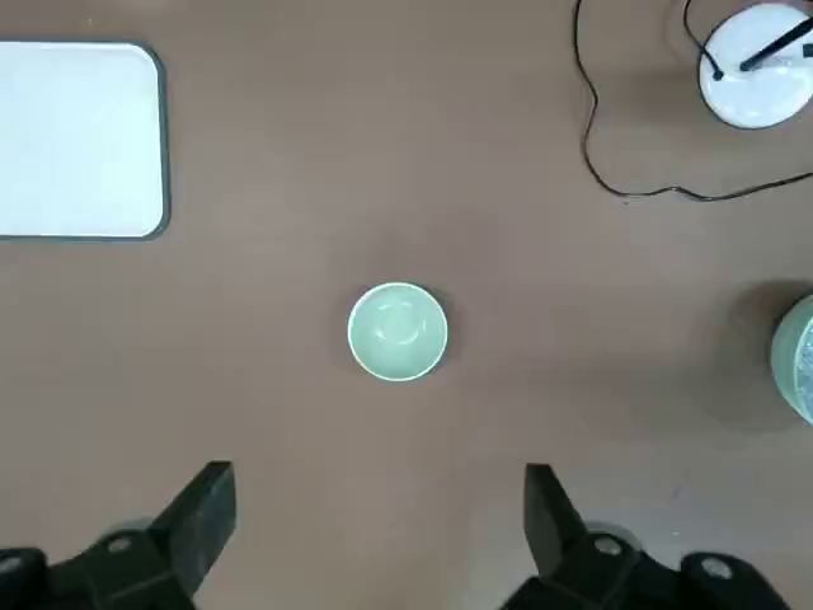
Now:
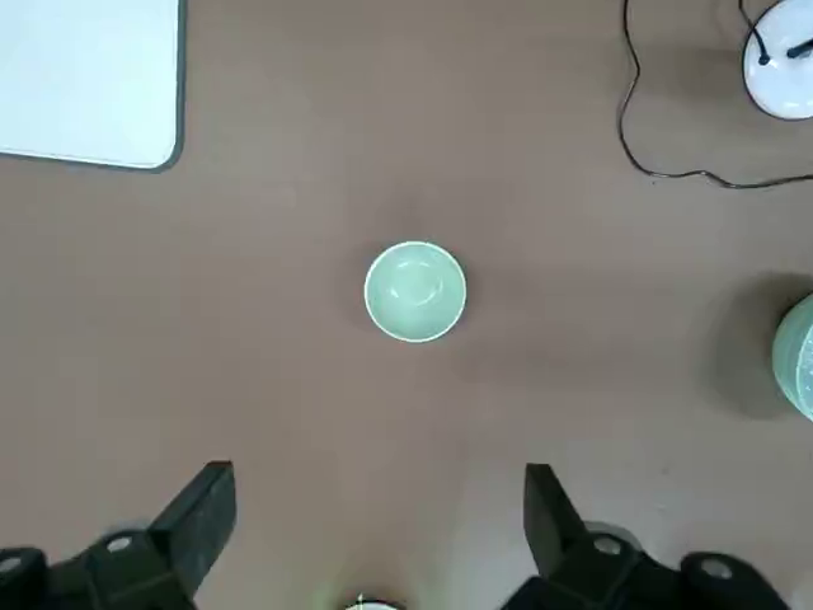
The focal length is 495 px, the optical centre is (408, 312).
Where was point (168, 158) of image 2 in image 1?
[157, 225]
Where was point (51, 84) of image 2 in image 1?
[50, 169]
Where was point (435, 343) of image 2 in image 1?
[423, 379]
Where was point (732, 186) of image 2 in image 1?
[706, 199]
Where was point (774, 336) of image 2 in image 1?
[771, 344]
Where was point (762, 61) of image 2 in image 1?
[717, 77]
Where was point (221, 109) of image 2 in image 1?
[203, 176]
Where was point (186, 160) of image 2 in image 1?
[175, 226]
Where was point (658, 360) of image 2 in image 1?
[653, 379]
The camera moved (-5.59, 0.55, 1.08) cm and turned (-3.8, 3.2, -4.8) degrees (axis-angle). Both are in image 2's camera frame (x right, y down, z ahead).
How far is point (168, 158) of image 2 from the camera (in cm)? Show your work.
Same point in image 1: (157, 225)
Lens distortion: small
With the camera's turn undone = (157, 225) rotated by (3.8, -3.2, 4.8) degrees = (127, 164)
Shift in x = 127 − 168 = -41 px
Pixels from centre = 127 − 408 = -281 px
Depth = (focal length × move right − pixels from centre × move ahead) ÷ shift = (495 × (-5.59) − (-281) × 1.08) ÷ (-41) = (-2767.05 − (-303.48)) ÷ (-41) = -2463.57 ÷ (-41) = 60.1 cm
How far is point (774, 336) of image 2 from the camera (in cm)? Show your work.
Same point in image 1: (771, 344)
Lens distortion: small
With the camera's turn undone = (771, 344) rotated by (3.8, -3.2, 4.8) degrees = (726, 338)
Shift in x = 726 − 774 = -48 px
Pixels from centre = 726 − 408 = 318 px
Depth = (focal length × move right − pixels from centre × move ahead) ÷ shift = (495 × (-5.59) − 318 × 1.08) ÷ (-48) = (-2767.05 − 343.44) ÷ (-48) = -3110.49 ÷ (-48) = 64.8 cm
